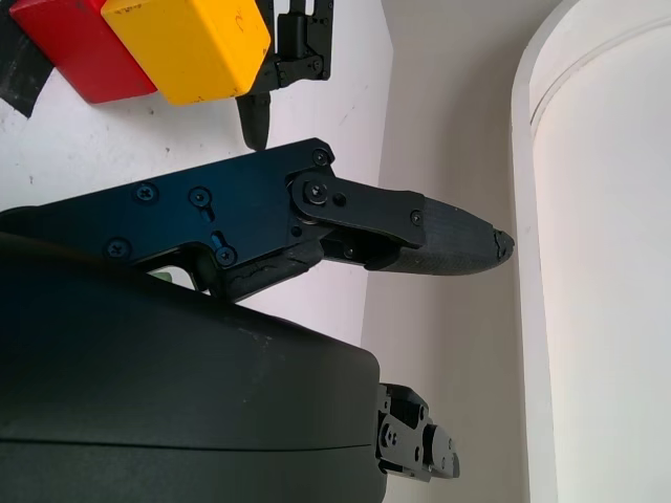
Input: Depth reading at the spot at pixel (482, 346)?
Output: 68 cm.
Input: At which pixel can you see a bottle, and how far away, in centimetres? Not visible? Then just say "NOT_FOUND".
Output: NOT_FOUND
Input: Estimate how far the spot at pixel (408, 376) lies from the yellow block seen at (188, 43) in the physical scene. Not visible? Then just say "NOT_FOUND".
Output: 61 cm.
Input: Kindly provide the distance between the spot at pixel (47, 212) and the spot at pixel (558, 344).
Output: 78 cm.
